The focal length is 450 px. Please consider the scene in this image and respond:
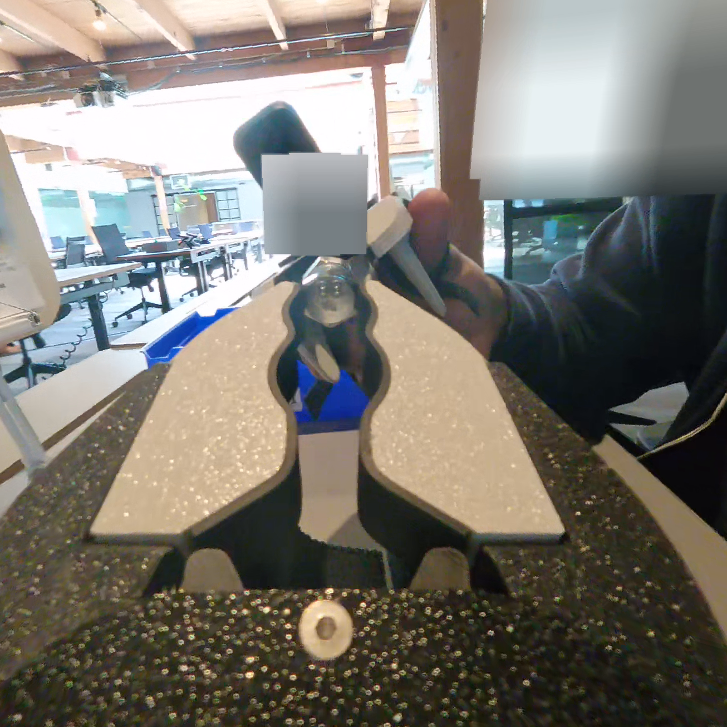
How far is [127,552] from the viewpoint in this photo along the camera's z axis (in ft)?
0.198

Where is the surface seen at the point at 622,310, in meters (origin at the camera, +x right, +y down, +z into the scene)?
(0.212, -0.047, 0.385)

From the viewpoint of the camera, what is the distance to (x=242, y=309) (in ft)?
0.355

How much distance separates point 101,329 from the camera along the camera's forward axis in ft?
10.324

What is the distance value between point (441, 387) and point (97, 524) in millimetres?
62

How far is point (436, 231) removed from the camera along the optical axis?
212 millimetres

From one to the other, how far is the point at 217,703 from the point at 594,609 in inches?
1.75

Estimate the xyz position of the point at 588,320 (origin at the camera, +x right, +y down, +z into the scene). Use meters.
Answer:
(0.191, -0.041, 0.400)

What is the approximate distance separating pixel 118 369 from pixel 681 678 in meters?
0.823

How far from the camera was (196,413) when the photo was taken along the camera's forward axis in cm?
8.0

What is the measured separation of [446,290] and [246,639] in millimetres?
237

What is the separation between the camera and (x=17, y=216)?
384 millimetres

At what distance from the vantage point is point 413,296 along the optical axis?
0.679 ft

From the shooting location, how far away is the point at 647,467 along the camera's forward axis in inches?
15.73

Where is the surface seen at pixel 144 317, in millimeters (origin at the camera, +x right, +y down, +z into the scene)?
(-2375, -525, 4643)

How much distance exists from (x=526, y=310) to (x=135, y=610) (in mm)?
342

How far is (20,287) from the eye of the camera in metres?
0.379
